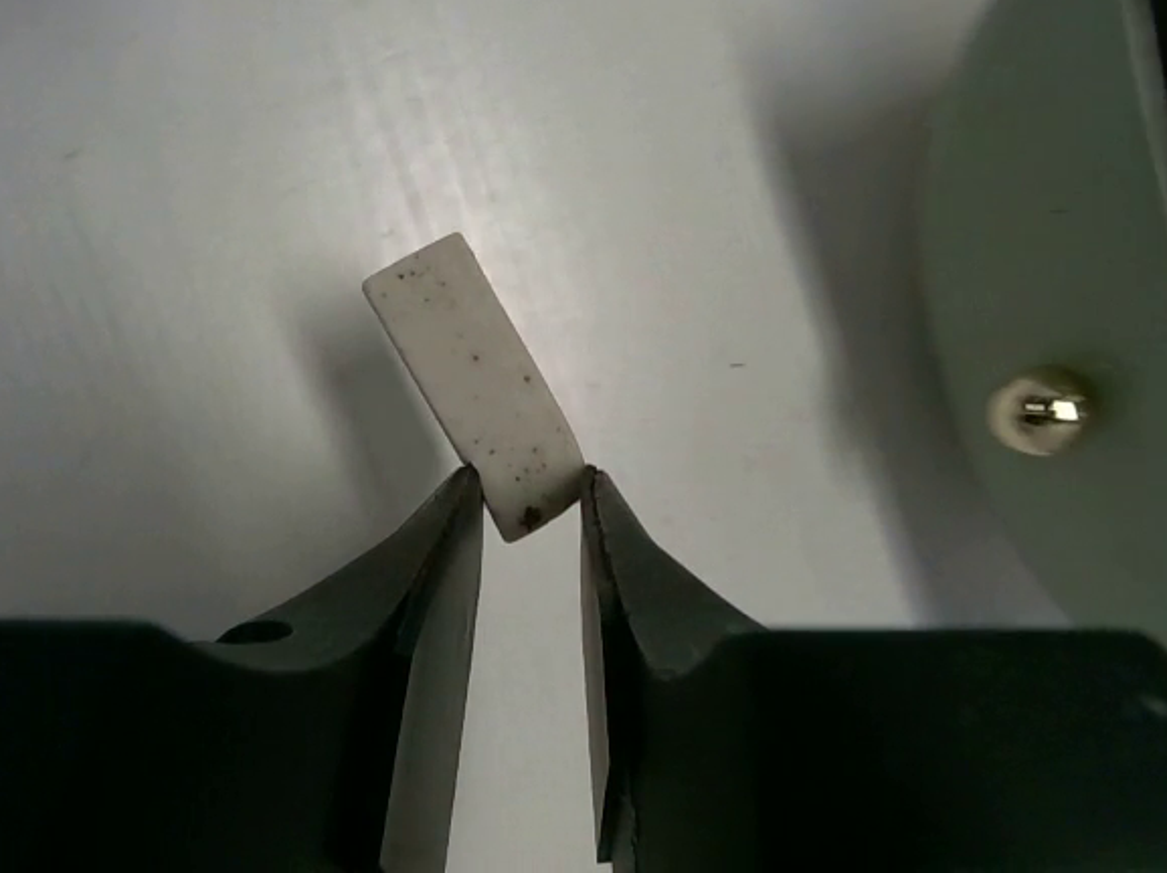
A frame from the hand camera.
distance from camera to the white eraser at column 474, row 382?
Maybe 140 mm.

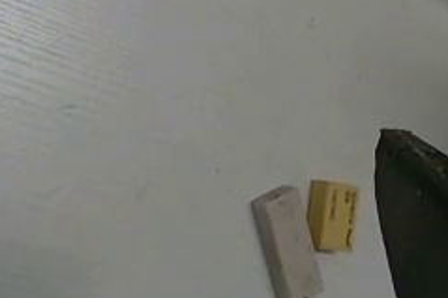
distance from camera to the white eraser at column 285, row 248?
Maybe 336 mm.

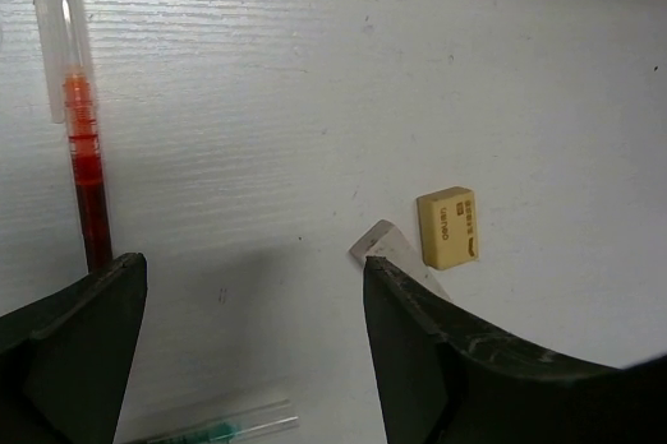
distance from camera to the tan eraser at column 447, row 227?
Maybe 216 mm.

